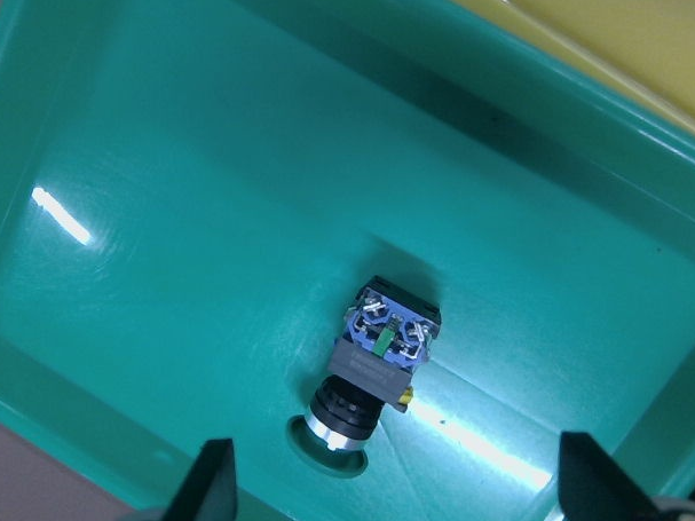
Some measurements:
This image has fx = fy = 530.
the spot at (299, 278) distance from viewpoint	23.8 centimeters
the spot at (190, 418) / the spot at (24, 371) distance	8.3 centimeters
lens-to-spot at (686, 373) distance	21.6 centimeters
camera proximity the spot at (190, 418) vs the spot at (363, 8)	the spot at (363, 8)
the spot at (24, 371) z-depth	25.7 centimeters
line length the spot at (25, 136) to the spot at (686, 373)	30.2 centimeters
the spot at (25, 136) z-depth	23.9 centimeters
